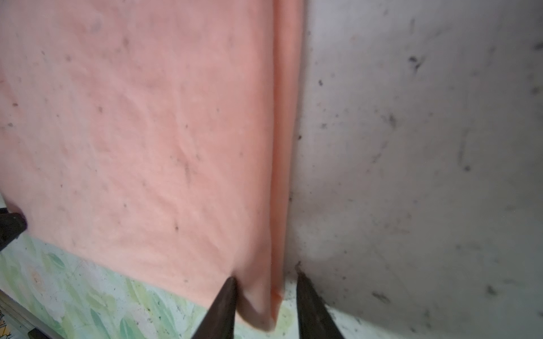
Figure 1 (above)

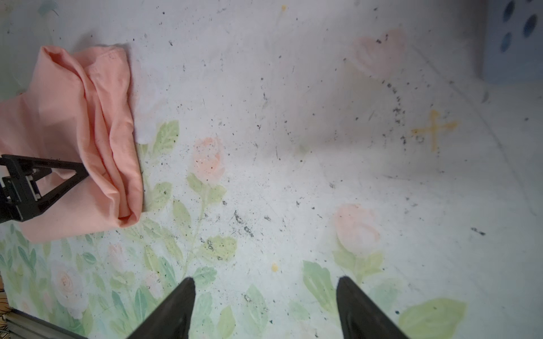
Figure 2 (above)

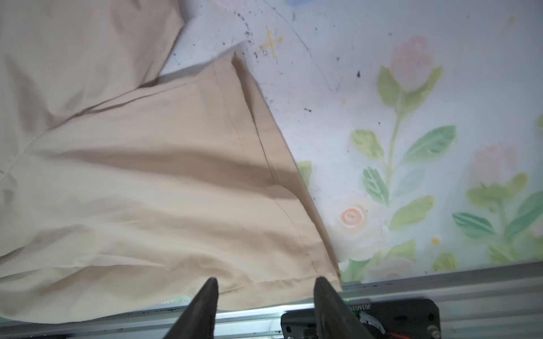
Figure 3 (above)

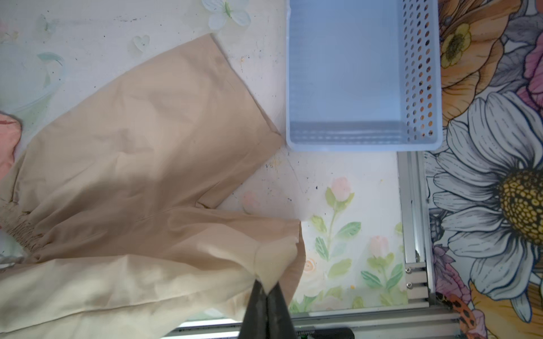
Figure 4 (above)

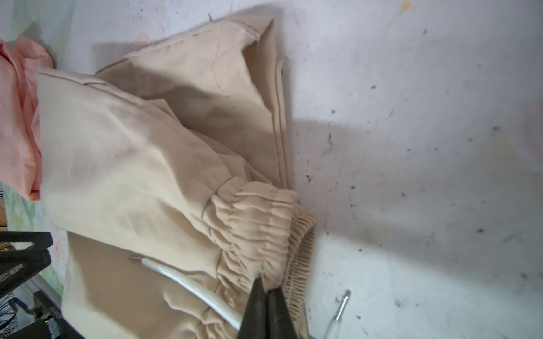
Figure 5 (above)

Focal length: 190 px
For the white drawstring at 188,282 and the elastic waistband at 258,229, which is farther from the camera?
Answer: The white drawstring.
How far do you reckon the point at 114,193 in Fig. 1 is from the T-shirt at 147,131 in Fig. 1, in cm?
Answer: 5.0 cm.
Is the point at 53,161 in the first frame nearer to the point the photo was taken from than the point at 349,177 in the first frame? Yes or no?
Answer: No.
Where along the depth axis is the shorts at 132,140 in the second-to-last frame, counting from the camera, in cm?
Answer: 38.3 cm.
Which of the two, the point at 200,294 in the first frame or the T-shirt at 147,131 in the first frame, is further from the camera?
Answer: The point at 200,294 in the first frame.
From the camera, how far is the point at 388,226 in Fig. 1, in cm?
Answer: 7.4 cm.
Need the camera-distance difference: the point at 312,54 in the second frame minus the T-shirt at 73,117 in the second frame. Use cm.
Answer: -9.6 cm.
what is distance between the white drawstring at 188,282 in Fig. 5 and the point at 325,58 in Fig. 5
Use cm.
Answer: 15.9 cm.
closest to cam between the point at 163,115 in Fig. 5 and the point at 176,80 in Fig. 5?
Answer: The point at 163,115 in Fig. 5.
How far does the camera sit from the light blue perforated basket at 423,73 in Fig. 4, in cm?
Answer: 33.7 cm.
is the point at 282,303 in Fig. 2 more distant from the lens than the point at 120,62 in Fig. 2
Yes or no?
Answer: No.
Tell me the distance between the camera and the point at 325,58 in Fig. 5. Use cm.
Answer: 11.2 cm.
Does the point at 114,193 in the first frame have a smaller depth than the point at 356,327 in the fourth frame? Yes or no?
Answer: Yes.
